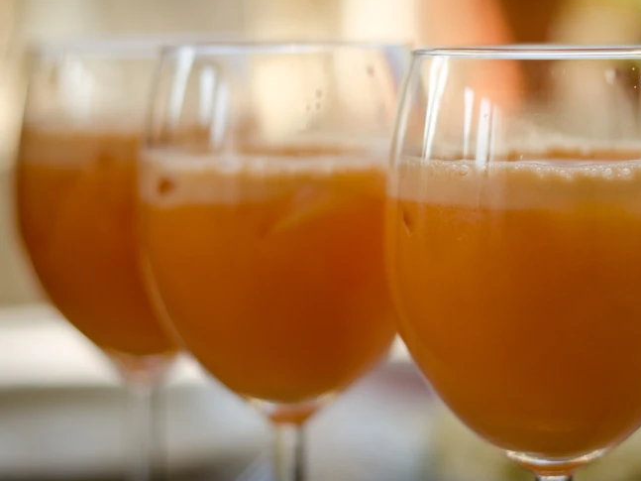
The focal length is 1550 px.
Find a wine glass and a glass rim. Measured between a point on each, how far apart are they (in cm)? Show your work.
Wine glass: pixel (552, 238), depth ≈ 36.1 cm
Glass rim: pixel (559, 51), depth ≈ 36.1 cm
Gap across the image ≈ 4.4 cm
Depth gap = 36.1 − 36.1 = 0.0 cm
Total distance = √(gap across the image² + depth gap²) = √(4.4² + 0.0²) = 4.4 cm
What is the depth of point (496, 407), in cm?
37.7
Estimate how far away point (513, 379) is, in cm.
37.0
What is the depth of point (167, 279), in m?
0.435
